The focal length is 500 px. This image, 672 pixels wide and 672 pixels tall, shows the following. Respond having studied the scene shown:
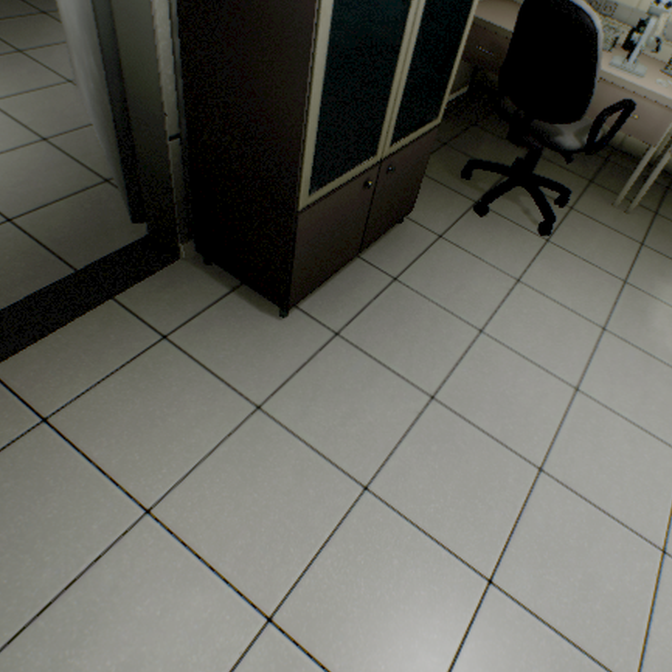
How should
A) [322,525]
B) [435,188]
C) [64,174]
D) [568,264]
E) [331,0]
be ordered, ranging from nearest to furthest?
[331,0], [322,525], [64,174], [568,264], [435,188]

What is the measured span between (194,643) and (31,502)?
2.16ft

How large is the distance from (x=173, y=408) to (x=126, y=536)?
450 millimetres

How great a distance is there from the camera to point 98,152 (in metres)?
2.80

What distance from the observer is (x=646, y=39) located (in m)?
2.78

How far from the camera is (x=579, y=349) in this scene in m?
2.36

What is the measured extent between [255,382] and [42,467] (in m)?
0.73

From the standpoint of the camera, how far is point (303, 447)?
6.02 ft

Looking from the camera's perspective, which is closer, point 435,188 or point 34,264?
point 34,264

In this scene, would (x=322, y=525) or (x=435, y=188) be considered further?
(x=435, y=188)

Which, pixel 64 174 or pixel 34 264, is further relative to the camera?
pixel 64 174

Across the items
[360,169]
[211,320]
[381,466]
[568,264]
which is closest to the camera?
[381,466]

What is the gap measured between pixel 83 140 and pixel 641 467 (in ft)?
10.7

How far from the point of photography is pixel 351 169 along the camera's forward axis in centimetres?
189

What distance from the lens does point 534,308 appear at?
2513mm

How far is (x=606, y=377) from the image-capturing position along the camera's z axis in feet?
7.44

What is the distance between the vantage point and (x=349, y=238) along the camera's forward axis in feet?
7.33

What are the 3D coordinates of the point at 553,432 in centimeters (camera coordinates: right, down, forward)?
(91, 40, 203)

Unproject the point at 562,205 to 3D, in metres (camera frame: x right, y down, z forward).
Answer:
(1.51, -0.86, 3.16)

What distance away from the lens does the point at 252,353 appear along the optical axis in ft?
6.81

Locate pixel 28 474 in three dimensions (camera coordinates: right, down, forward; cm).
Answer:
(-96, 43, 165)

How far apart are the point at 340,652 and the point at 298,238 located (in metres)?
1.33

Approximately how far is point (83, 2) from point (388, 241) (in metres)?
1.64
